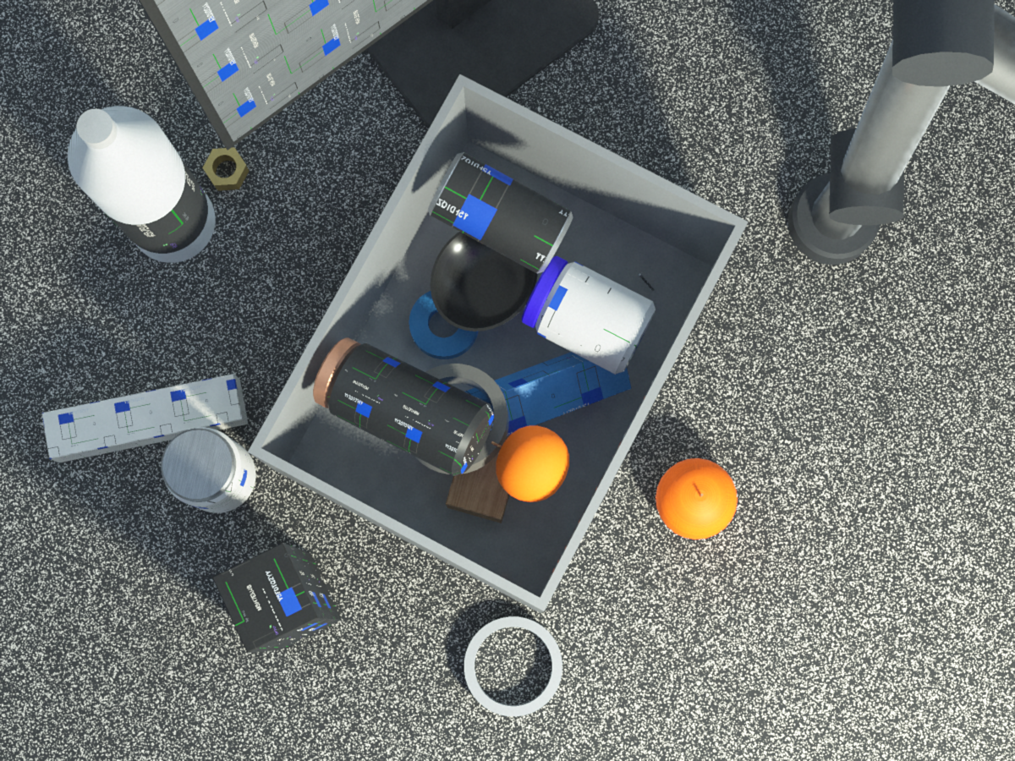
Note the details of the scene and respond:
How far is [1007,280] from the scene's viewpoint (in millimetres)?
1624

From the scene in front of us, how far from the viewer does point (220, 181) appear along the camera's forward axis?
5.313 ft

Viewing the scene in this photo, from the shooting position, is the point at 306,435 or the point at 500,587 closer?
the point at 500,587

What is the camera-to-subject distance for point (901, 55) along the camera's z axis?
107.4 cm

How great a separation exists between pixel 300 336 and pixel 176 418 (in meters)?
0.150

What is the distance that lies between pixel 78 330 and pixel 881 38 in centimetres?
88.2

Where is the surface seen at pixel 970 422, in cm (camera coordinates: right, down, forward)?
(46.5, 4.2, 160.2)

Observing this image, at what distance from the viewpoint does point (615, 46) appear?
166.3cm

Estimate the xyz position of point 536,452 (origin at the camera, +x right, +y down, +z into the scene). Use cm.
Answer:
(2.6, 6.5, 143.6)

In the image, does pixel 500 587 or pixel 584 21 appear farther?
pixel 584 21

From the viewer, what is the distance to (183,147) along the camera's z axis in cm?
164.6

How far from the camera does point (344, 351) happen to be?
4.712 ft

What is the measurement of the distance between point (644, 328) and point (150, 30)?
622 millimetres

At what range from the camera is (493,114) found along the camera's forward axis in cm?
151.5

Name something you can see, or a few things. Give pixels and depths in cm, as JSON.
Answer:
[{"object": "nut", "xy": [221, 157], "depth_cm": 163.0}, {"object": "jar", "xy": [208, 470], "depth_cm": 147.8}]

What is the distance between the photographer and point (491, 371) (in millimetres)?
1607

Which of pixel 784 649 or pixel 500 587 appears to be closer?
pixel 500 587

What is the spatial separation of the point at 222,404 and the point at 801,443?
57.8 cm
